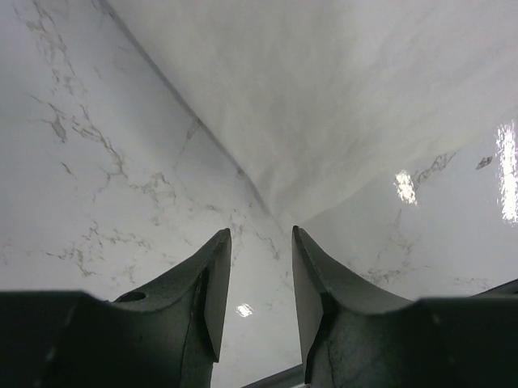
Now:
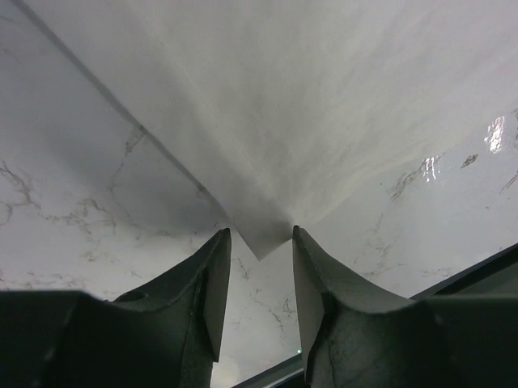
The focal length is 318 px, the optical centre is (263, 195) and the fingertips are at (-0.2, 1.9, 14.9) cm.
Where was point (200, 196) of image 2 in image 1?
[239, 178]
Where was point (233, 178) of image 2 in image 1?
[263, 163]
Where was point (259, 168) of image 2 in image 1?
[283, 155]
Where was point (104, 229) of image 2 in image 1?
[168, 199]
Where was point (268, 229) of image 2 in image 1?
[293, 210]
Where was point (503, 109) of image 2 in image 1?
[505, 113]
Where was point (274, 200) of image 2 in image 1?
[297, 185]
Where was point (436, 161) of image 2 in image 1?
[449, 160]
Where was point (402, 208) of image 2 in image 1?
[420, 206]
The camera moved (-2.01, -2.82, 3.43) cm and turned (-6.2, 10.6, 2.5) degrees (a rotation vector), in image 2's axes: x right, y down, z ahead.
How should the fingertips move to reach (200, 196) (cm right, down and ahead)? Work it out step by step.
Match in image 1: (239, 178)
Lens distortion: small
Without the rotation = (239, 178) rotated by (6.2, -10.6, -2.5) degrees = (176, 144)
Shift in y = 144 - 196 = -52 px
Pixels from centre = 144 - 195 = -51 px
Depth = (focal length * move down - pixels from centre * move ahead) / shift = (318 * (-2.82) - (-51) * 3.43) / (-52) = (-896.76 - (-174.93)) / (-52) = -721.83 / (-52) = 13.9 cm
Right of the camera = (x - centre x) * depth / focal length = (200 - 263) * 13.9 / 318 = -2.8 cm
Down from the camera = (y - centre y) * depth / focal length = (196 - 195) * 13.9 / 318 = 0.0 cm
Offset = (right, down, depth) - fingertips = (-2.8, 0.0, 13.9) - (-0.2, 1.9, 14.9) = (-2.6, -1.9, -1.0) cm
If I closed now, would that point be between the fingertips? no
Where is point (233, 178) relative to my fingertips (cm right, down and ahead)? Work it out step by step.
Match in image 1: (263, 163)
Lens distortion: small
Without the rotation = (263, 163) rotated by (6.2, -10.6, -2.5) degrees = (201, 128)
Shift in y = 128 - 178 = -50 px
Pixels from centre = 128 - 195 = -67 px
Depth = (focal length * move down - pixels from centre * move ahead) / shift = (318 * (-2.82) - (-67) * 3.43) / (-50) = (-896.76 - (-229.81)) / (-50) = -666.95 / (-50) = 13.3 cm
Right of the camera = (x - centre x) * depth / focal length = (233 - 263) * 13.3 / 318 = -1.3 cm
Down from the camera = (y - centre y) * depth / focal length = (178 - 195) * 13.3 / 318 = -0.7 cm
Offset = (right, down, depth) - fingertips = (-1.3, -0.7, 13.3) - (-0.2, 1.9, 14.9) = (-1.1, -2.6, -1.6) cm
If I closed now, would that point be between the fingertips? no
